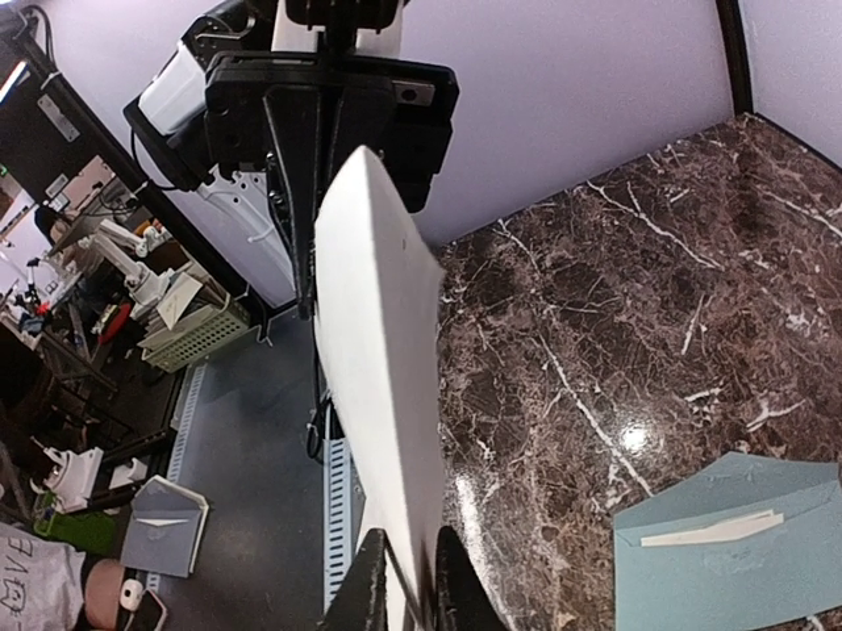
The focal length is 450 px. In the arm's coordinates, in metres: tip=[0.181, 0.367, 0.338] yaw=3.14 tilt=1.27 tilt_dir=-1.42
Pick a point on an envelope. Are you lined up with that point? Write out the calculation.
Envelope: pixel (737, 565)
Spot straight below the gripper: (584, 623)
Error right in the image: about 0.138 m
Error up in the image: about 0.011 m
Image right, in the arm's axes = (cos(yaw), sin(yaw)) = (cos(3.14), sin(3.14)) = (-1.000, 0.002)
Image up, in the arm's axes = (-sin(yaw), cos(yaw)) = (-0.002, -1.000)
Move = error right * image right + error up * image up = 0.138 * (-1.000, 0.002) + 0.011 * (-0.002, -1.000) = (-0.138, -0.011) m
New position = tip + move = (0.181, 0.367) + (-0.138, -0.011) = (0.043, 0.356) m
Distance to move = sqrt((-0.138)^2 + (-0.011)^2) = 0.138 m
Lined up (within 0.02 m)? 0.138 >= 0.02, so no
